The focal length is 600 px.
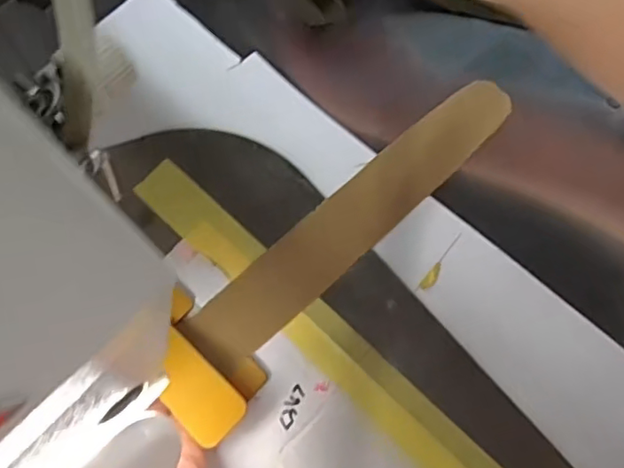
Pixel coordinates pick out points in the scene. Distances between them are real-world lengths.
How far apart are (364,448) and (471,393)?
0.06 meters

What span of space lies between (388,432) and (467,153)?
0.15 metres

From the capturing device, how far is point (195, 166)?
312 millimetres

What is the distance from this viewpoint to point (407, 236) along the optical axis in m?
0.30

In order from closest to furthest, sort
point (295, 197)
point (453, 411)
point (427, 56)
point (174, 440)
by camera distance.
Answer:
point (174, 440)
point (453, 411)
point (295, 197)
point (427, 56)

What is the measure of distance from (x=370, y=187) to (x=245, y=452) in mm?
142

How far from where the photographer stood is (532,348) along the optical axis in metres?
0.29

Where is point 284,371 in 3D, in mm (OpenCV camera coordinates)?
(-13, 64, 280)

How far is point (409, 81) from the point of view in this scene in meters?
0.40

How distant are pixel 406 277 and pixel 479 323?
40mm

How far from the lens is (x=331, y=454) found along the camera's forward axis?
10.70 inches

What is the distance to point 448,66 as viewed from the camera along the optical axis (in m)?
0.39

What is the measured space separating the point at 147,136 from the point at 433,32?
0.20 meters

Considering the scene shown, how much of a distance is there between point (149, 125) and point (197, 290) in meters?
0.09

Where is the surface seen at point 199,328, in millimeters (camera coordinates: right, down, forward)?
(-53, 44, 282)

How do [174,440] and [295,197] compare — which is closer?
[174,440]

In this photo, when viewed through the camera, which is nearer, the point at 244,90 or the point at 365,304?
the point at 365,304

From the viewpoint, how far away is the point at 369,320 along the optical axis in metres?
0.29

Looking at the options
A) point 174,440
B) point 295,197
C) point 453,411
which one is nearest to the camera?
point 174,440

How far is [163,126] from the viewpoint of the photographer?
1.040 feet

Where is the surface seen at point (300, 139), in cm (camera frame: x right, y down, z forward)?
(-0.6, -5.0, 31.9)

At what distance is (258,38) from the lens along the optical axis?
0.43 meters
